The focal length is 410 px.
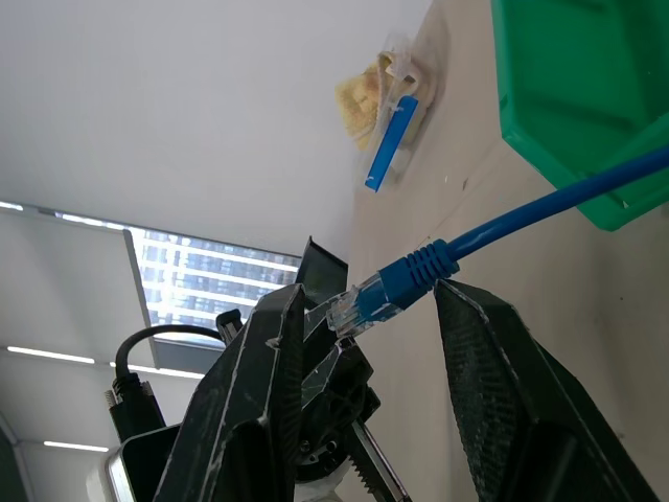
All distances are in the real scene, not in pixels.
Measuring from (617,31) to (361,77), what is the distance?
1.229ft

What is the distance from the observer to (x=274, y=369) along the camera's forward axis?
0.07m

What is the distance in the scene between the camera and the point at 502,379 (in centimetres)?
6.5

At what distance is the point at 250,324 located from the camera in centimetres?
7.5

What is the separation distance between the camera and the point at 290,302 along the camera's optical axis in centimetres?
8.5

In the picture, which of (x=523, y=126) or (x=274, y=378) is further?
(x=523, y=126)

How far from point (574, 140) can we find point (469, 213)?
187 mm

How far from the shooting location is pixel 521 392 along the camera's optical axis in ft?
0.20

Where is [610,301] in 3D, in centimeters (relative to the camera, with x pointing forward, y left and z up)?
(19.5, -13.5, -2.4)

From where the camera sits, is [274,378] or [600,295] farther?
[600,295]

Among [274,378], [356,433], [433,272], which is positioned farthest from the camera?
[356,433]

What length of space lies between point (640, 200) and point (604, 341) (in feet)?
0.25

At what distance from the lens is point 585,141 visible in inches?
6.89

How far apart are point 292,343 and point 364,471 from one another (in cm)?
11.5

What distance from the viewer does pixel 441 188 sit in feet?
1.43

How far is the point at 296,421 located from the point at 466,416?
0.109ft

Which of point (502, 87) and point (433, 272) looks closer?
point (433, 272)

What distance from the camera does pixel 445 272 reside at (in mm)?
97

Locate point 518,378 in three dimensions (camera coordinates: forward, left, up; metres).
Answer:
(0.062, -0.029, -0.019)

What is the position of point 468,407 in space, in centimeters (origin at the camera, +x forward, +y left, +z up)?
(7.8, -2.7, -3.0)

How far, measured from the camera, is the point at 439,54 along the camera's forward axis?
52.0 centimetres

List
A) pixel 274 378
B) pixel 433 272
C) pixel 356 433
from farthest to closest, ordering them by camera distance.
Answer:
pixel 356 433 > pixel 433 272 > pixel 274 378
